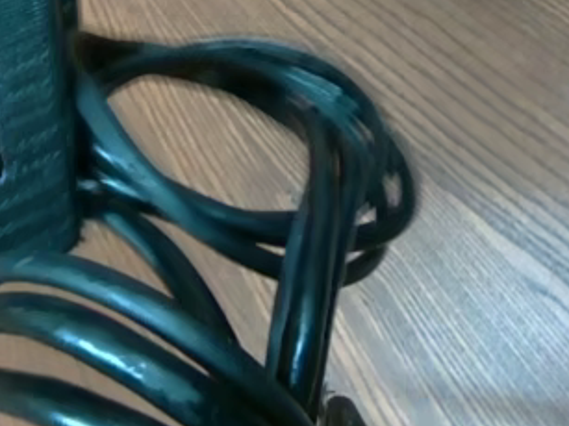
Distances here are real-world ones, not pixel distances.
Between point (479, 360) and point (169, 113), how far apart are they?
32.0 centimetres

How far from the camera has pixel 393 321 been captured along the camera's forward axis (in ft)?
1.287

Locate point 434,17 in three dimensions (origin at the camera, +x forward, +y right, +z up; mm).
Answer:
(384, 98, 128)

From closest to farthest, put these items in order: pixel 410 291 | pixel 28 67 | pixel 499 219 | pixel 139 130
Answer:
pixel 28 67 → pixel 499 219 → pixel 410 291 → pixel 139 130

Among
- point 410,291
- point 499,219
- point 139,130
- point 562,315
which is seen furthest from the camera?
point 139,130

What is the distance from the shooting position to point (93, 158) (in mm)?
97

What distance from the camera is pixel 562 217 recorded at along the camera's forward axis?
336mm

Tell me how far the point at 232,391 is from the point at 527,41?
0.335 metres

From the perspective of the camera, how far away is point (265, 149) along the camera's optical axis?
1.505 ft

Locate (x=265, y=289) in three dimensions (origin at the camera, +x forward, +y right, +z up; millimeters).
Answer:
(451, -14, -56)

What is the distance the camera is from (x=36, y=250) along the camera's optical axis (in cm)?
9.5

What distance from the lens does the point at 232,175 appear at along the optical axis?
0.477 m

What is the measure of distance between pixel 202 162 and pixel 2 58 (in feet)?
1.347

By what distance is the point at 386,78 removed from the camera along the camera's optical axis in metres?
0.402

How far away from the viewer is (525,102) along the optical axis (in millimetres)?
350

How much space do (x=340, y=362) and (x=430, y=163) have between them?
0.146m

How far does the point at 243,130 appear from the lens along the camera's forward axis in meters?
0.473

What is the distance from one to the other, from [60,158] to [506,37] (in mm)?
328

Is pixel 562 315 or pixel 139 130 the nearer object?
pixel 562 315

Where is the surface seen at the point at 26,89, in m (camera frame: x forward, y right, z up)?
(0.090, -0.039, 0.019)

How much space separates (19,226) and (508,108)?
320 mm

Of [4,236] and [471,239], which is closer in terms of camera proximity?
[4,236]

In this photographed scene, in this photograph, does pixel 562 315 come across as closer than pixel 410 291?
Yes
